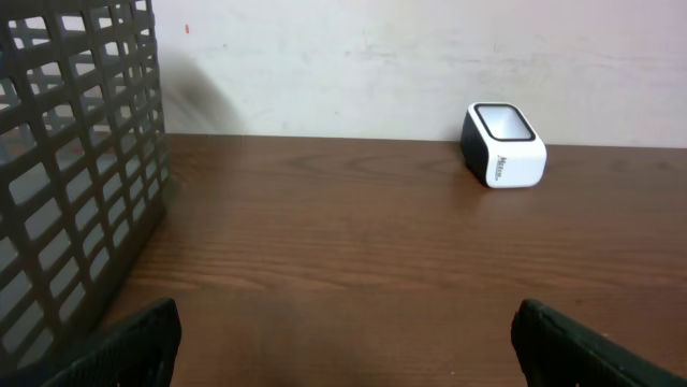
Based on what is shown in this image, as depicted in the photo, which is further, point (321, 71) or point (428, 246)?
point (321, 71)

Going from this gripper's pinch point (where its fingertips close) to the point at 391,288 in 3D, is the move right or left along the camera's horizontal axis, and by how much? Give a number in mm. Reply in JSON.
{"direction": "right", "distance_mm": 42}

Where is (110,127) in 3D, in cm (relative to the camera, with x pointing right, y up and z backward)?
(-17.9, 5.0, -26.0)

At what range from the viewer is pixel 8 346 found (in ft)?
0.584

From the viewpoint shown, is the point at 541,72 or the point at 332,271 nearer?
the point at 332,271

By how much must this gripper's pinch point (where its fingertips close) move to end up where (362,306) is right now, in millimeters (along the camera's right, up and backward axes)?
(14, -65, -211)

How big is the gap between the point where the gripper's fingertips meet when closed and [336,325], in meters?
0.207

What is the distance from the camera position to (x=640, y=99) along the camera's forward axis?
60.7cm

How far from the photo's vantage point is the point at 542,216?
1.444 ft

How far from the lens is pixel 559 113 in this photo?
0.613m

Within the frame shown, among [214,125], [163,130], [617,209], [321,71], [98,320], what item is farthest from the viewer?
[214,125]

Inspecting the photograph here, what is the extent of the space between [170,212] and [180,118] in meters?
0.243

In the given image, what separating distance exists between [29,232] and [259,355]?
16.6 cm

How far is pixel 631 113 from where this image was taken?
0.619 m

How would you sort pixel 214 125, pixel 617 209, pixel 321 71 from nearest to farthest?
pixel 617 209 → pixel 321 71 → pixel 214 125

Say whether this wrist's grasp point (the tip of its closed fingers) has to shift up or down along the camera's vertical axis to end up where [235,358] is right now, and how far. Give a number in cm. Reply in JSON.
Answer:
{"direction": "down", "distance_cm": 8.9}

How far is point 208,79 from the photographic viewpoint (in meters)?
0.557

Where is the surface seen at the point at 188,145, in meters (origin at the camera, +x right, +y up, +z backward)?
(-0.258, 0.079, -0.566)

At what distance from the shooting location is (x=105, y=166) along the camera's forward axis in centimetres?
26.0

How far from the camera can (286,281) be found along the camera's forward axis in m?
0.328

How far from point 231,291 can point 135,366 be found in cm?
24.6

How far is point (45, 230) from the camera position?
19.5cm

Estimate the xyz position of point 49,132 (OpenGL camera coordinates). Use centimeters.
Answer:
(-17.1, 3.5, -19.8)

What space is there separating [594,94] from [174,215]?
2.250 ft

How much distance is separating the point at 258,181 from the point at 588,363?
1.472 ft

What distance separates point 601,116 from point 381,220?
495mm
